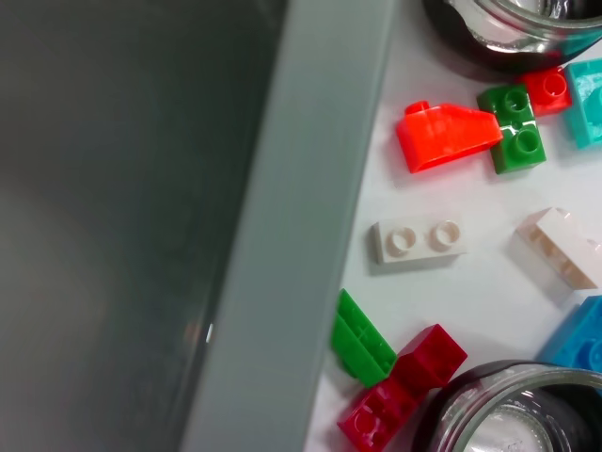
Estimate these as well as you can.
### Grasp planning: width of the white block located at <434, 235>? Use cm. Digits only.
1.5

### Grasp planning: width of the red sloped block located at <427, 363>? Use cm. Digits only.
2.4

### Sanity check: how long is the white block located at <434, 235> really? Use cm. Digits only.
3.2

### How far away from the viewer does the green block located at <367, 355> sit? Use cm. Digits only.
19.7

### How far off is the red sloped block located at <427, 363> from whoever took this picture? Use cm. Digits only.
20.2

